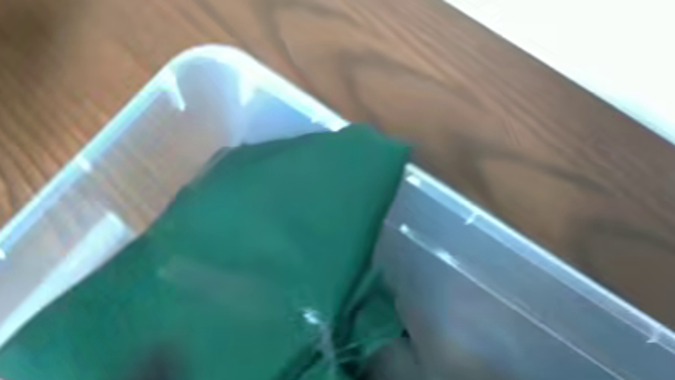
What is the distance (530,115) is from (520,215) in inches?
3.19

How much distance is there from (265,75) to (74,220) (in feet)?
0.361

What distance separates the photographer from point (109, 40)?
41.5 cm

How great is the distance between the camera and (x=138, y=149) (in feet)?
0.821

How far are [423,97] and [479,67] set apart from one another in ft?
0.176

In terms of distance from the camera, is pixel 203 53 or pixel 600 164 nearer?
pixel 203 53

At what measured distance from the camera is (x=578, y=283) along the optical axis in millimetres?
238

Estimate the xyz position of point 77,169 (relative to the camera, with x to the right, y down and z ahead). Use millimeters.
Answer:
(-112, -9, 228)

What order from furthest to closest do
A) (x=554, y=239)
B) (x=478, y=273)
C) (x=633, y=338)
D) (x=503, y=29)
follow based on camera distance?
1. (x=503, y=29)
2. (x=554, y=239)
3. (x=478, y=273)
4. (x=633, y=338)

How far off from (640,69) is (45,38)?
0.438 metres

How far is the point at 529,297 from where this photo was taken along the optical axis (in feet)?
0.845

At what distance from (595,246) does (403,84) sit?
0.172 m

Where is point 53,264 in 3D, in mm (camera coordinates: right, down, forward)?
(-131, 35, 244)

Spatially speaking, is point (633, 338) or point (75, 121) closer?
point (633, 338)

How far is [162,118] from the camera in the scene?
9.98 inches

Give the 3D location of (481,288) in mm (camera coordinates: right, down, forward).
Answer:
(68, 47, 274)

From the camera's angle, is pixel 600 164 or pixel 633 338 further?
pixel 600 164

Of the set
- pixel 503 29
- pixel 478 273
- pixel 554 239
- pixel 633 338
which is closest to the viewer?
pixel 633 338

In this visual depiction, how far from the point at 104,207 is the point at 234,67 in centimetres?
9.0

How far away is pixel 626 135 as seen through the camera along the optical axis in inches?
16.49

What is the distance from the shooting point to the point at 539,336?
10.90 inches

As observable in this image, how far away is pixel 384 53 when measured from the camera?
0.430 m

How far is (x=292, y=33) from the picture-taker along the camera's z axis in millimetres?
431
